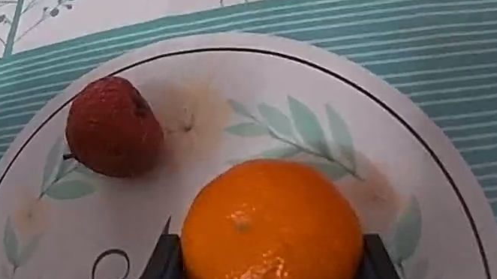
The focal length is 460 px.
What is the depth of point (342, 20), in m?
0.159
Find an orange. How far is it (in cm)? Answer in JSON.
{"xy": [269, 238], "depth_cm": 9.7}
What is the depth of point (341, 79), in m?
0.150
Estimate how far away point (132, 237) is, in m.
0.146
